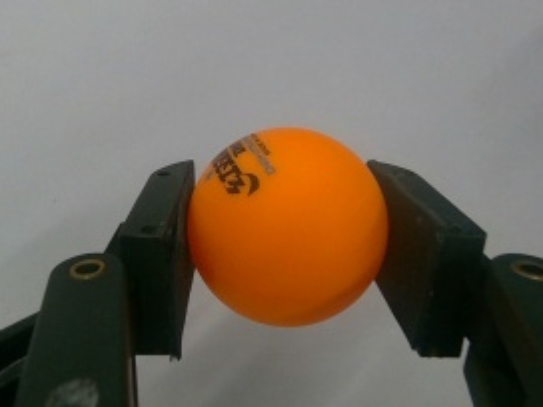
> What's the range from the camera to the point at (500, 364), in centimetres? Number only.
7.2
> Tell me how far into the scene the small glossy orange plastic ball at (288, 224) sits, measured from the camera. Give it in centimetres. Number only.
7.8
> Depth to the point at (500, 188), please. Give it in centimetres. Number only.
19.5
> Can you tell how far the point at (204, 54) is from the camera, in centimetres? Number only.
20.9
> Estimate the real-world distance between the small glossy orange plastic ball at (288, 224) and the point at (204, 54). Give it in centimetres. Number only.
15.6
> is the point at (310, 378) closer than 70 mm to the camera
No.
